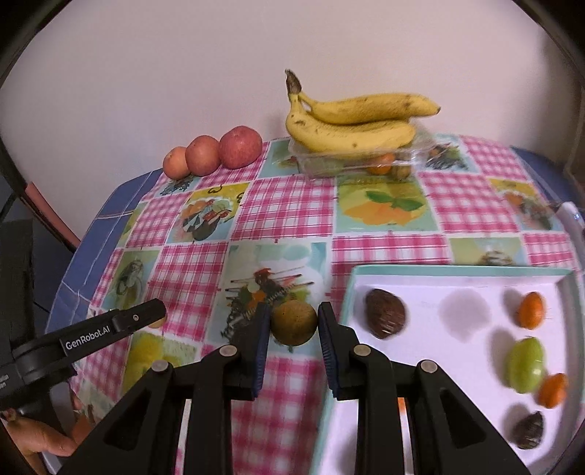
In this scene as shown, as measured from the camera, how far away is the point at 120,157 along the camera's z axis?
475 mm

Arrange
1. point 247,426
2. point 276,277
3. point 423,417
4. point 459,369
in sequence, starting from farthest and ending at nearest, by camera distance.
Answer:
point 276,277 > point 247,426 > point 459,369 > point 423,417

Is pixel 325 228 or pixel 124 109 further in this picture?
pixel 124 109

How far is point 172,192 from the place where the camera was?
39.3cm

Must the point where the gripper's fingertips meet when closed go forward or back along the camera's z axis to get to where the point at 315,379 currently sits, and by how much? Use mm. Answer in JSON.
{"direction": "forward", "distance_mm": 34}

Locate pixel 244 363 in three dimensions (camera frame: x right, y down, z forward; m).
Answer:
(-0.017, 0.040, 0.072)

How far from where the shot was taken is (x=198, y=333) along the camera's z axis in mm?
212

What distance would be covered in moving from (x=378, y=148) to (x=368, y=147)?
0.01 m

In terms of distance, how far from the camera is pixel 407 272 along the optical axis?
0.17m

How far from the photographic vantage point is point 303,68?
28.5 cm

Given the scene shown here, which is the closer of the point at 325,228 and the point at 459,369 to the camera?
the point at 459,369

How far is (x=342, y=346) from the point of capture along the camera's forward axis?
0.261 ft

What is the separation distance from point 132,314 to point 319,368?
0.15 metres

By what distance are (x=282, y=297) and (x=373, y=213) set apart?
0.443 ft

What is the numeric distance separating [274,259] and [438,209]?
19.8 cm

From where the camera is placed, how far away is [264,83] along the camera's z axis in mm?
319

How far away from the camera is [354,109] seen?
0.24 metres

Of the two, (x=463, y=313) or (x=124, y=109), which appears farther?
(x=124, y=109)

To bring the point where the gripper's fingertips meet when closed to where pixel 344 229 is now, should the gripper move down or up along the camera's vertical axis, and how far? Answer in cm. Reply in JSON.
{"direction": "up", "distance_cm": 5.9}

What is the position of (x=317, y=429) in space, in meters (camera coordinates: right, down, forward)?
(0.021, 0.143, 0.137)

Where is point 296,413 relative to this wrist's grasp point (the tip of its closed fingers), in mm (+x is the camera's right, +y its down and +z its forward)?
(3, 97, 20)

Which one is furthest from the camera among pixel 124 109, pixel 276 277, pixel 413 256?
pixel 124 109

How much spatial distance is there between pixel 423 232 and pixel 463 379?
0.15 m

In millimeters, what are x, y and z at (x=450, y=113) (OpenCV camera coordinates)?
(290, -251, 273)

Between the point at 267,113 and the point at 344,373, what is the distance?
43.3 cm

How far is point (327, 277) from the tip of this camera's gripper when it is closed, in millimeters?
91

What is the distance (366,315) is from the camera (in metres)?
0.16
